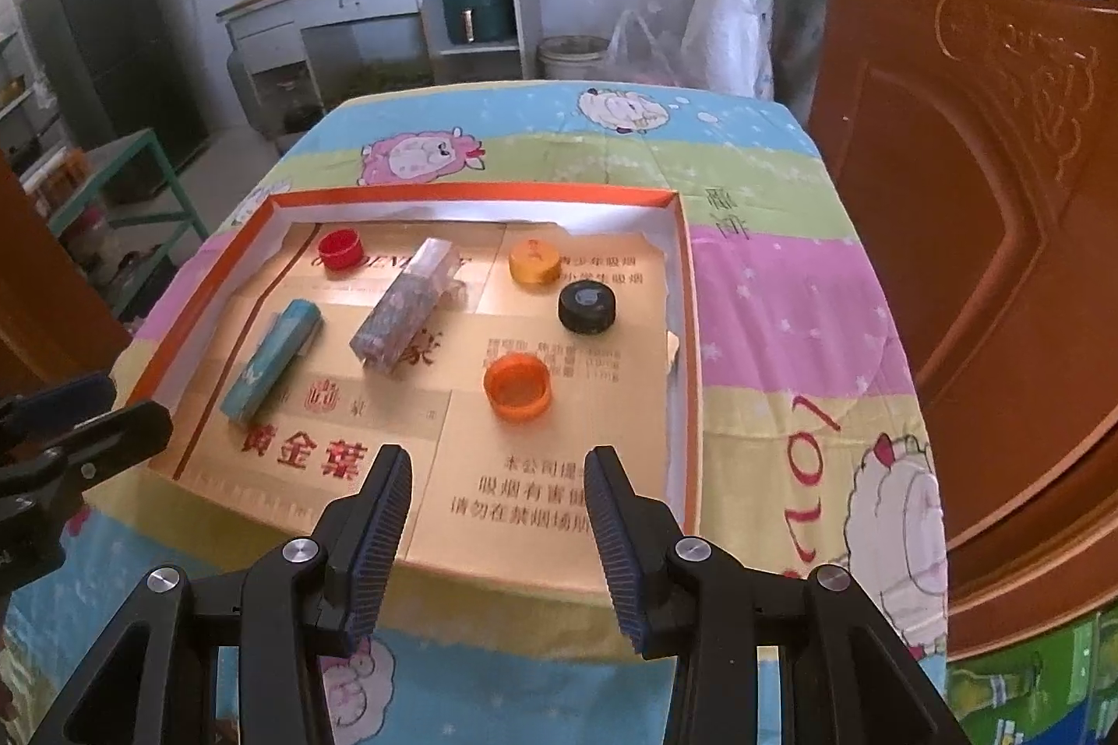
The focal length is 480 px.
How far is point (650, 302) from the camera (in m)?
0.250
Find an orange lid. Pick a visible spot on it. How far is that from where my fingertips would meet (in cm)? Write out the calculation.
Where the fingertips would meet: at (505, 465), depth ≈ 12.9 cm
Orange lid: at (516, 381), depth ≈ 21.9 cm
Forward = object depth - fingertip depth = 21.9 - 12.9 = 9.0 cm
Right of the fingertips ≈ 0.6 cm
Down from the fingertips ≈ -1.4 cm
Straight-line distance = √(forward² + right² + down²) = √(9.0² + 0.6² + (-1.4)²) = 9.1 cm
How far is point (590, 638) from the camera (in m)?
0.154
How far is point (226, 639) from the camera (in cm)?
6.1
